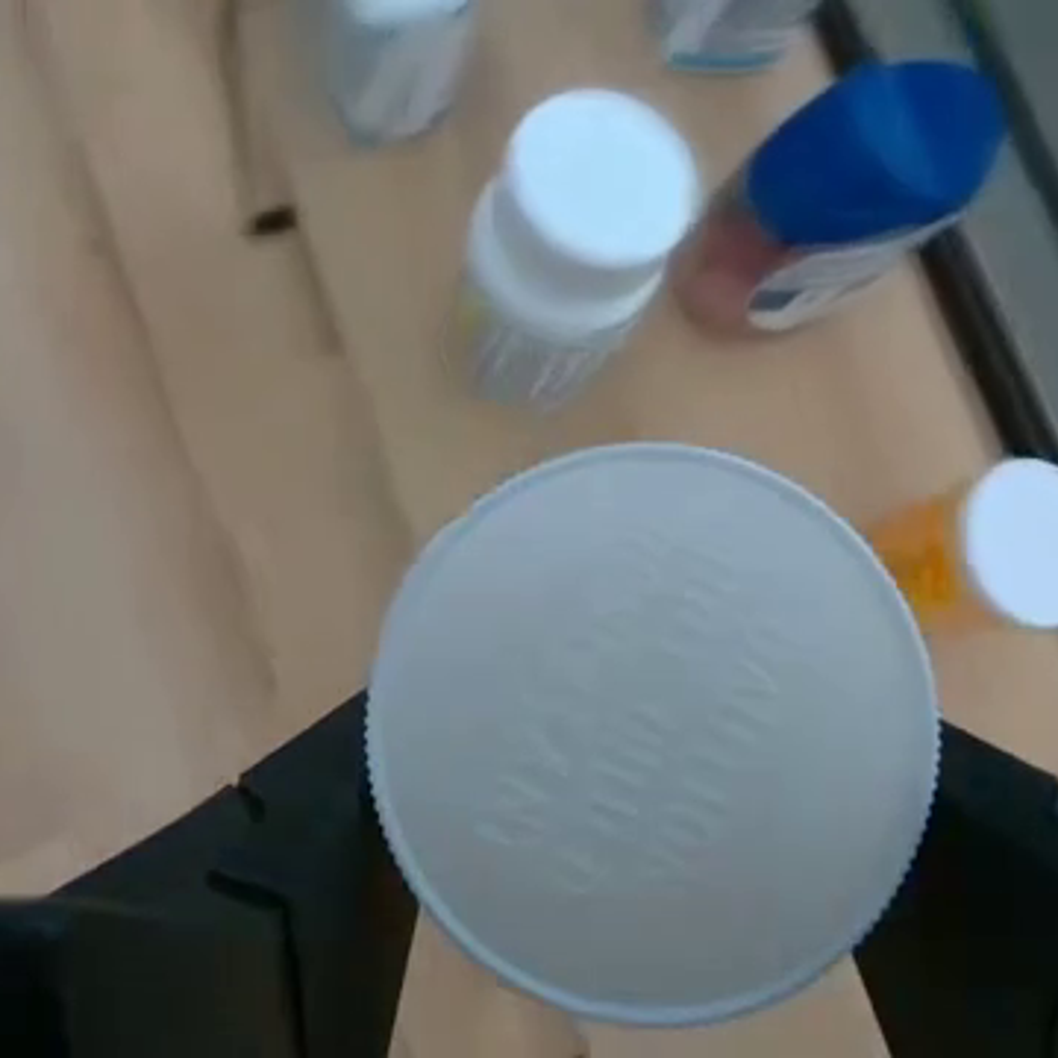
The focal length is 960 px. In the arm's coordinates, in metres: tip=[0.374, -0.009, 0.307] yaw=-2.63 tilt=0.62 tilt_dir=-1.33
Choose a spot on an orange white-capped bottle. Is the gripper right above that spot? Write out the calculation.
Orange white-capped bottle: at (653, 730)
Where the gripper would land: (627, 697)
Gap right in the image ≈ -0.007 m (measured parallel to the ground, though from here the point appears right of the landing spot)
Gap up in the image ≈ -0.005 m
Image right, in the arm's axes = (cos(yaw), sin(yaw)) = (cos(-2.63), sin(-2.63)) = (-0.872, -0.490)
Image up, in the arm's axes = (-sin(yaw), cos(yaw)) = (0.490, -0.872)
Move = gap right × image right + gap up × image up = -0.007 × (-0.872, -0.490) + (-0.005) × (0.490, -0.872) = (0.004, 0.008) m
New position = tip + move = (0.374, -0.009) + (0.004, 0.008) = (0.378, -0.001) m
Length of the move = √(0.004² + 0.008²) = 0.009 m
Lined up (within 0.02 m)? 0.009 < 0.02, so yes
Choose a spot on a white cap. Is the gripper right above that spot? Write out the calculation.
White cap: at (456, 880)
Where the gripper would land: (627, 697)
Gap right in the image ≈ -0.022 m
Gap up in the image ≈ -0.016 m
Image right, in the arm's axes = (cos(yaw), sin(yaw)) = (cos(-2.63), sin(-2.63)) = (-0.872, -0.490)
Image up, in the arm's axes = (-sin(yaw), cos(yaw)) = (0.490, -0.872)
Move = gap right × image right + gap up × image up = -0.022 × (-0.872, -0.490) + (-0.016) × (0.490, -0.872) = (0.011, 0.025) m
New position = tip + move = (0.374, -0.009) + (0.011, 0.025) = (0.385, 0.016) m
Length of the move = √(0.011² + 0.025²) = 0.027 m
Lined up (within 0.02 m)? 0.027 ≥ 0.02, so no
